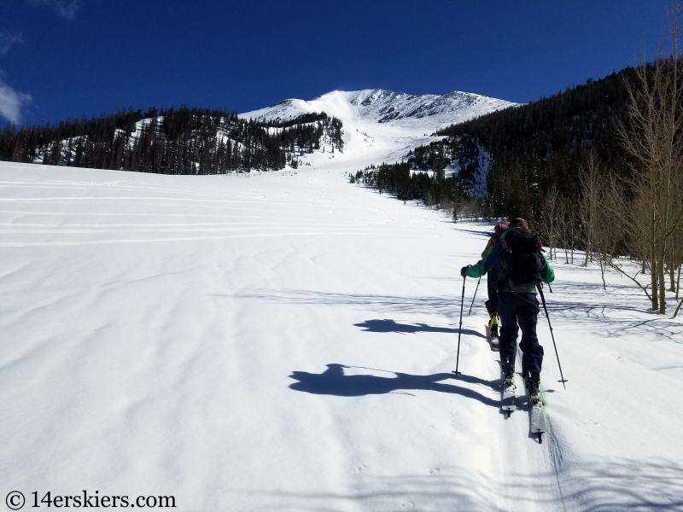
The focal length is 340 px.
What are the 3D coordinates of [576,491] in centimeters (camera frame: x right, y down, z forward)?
(163, 164, 238)

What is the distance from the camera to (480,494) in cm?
233

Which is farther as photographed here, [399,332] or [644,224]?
[644,224]

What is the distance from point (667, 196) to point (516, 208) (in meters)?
40.1

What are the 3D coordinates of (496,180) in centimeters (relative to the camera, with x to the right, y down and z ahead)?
(2859, -1394, 6350)

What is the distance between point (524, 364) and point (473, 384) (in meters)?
0.61

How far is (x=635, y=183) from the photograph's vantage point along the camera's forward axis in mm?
10008

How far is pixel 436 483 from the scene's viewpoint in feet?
7.73

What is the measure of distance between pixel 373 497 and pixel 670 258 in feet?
37.9

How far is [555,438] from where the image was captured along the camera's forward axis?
116 inches

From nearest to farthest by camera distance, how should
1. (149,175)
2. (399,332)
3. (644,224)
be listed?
1. (399,332)
2. (644,224)
3. (149,175)

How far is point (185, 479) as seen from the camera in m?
2.27

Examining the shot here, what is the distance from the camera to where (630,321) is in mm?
7137

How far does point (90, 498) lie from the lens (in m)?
2.14

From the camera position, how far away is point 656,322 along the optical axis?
7211 millimetres

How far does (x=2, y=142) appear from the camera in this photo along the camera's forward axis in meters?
73.4

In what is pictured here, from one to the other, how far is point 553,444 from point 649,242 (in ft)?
26.4

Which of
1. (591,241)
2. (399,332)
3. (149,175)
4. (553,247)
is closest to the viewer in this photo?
(399,332)

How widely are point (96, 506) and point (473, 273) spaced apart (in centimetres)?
422

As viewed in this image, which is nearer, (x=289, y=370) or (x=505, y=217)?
(x=289, y=370)

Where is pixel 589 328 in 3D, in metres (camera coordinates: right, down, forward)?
(4.63, 1.35, 6.42)

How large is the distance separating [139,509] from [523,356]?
3.44 metres

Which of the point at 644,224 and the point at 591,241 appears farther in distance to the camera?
the point at 591,241
